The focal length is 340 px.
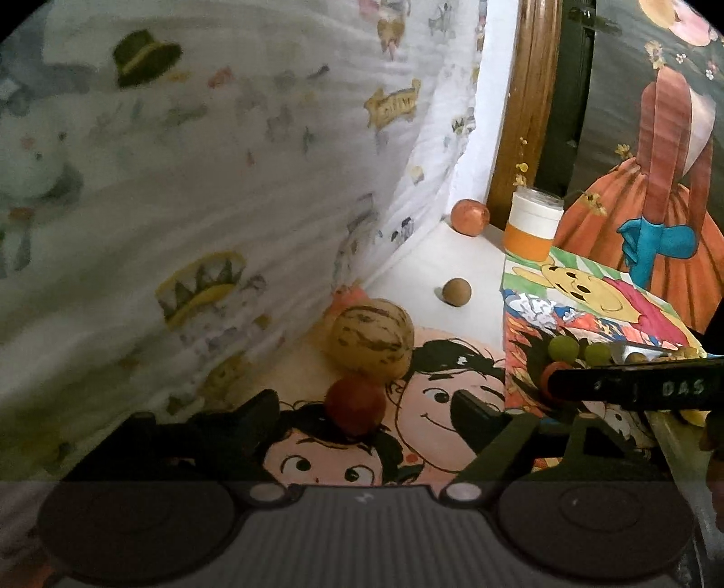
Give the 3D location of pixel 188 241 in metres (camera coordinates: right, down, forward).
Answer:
(-0.046, -0.019, 0.078)

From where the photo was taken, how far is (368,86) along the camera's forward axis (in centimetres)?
12.5

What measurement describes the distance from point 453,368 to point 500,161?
0.437 meters

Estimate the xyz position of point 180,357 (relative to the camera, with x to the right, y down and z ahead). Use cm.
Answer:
(-5.3, 1.3, 8.6)

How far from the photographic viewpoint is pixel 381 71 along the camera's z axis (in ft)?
0.421

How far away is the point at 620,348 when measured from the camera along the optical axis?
26.5cm

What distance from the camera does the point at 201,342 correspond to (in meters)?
0.093

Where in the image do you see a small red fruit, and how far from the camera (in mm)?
(355, 406), 158 mm

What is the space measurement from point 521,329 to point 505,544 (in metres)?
0.276

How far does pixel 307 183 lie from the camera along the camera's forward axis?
0.385ft

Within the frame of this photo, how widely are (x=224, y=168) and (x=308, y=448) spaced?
130 mm

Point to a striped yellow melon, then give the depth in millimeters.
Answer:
(372, 337), 177 millimeters

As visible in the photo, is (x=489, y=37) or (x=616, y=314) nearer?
(x=616, y=314)

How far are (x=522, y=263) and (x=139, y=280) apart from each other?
48.5 centimetres

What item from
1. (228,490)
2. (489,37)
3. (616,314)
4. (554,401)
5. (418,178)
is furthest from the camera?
(489,37)

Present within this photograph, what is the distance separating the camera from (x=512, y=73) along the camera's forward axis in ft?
1.367

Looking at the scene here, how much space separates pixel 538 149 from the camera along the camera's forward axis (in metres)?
0.465

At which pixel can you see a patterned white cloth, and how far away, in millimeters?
(204,181), 75 millimeters

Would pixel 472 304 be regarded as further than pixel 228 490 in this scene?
Yes

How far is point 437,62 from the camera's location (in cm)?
18.6
